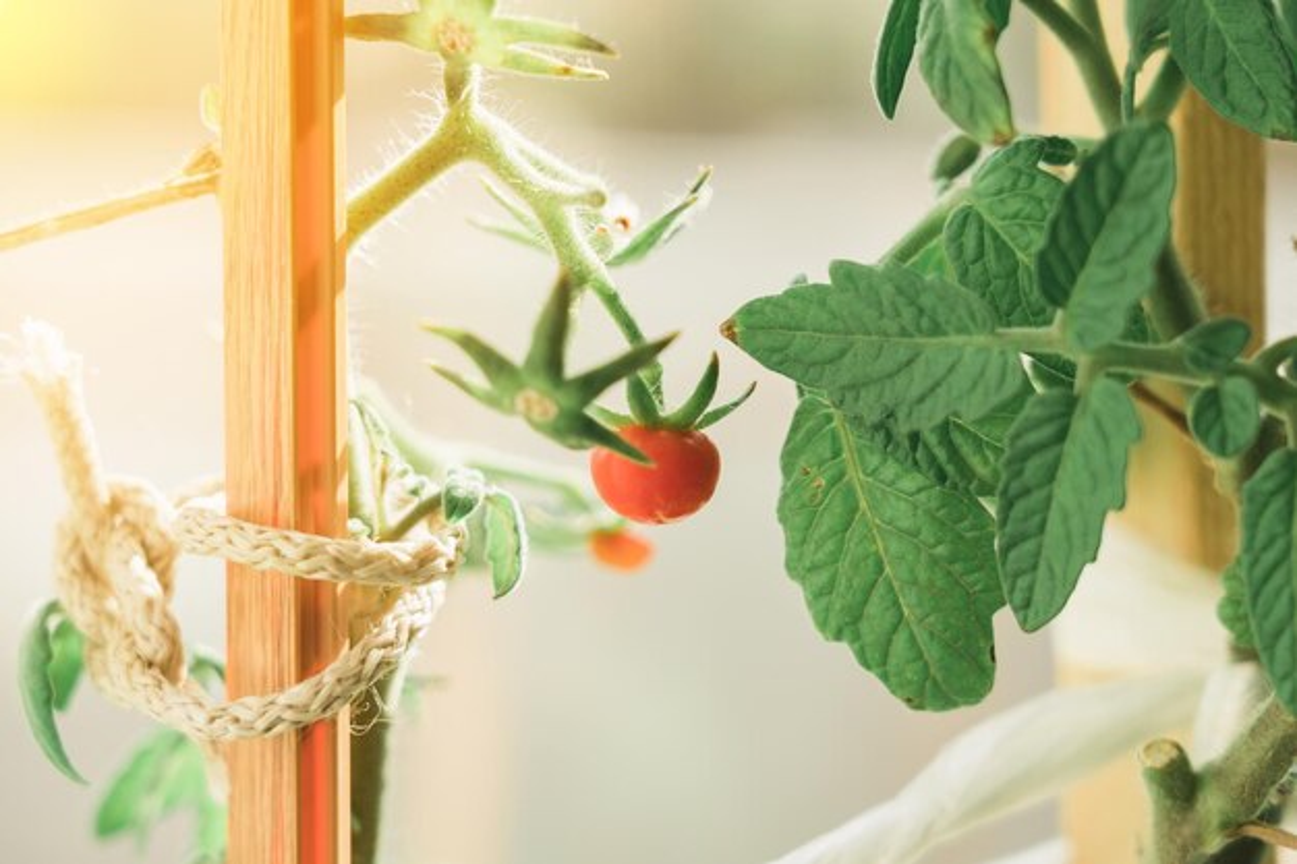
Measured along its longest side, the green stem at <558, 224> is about 5.8 centimeters.
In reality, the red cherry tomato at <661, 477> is 2.1 centimeters wide.
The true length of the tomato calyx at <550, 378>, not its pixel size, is 3.8 centimeters.
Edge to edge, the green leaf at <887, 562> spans 3.4 centimeters.
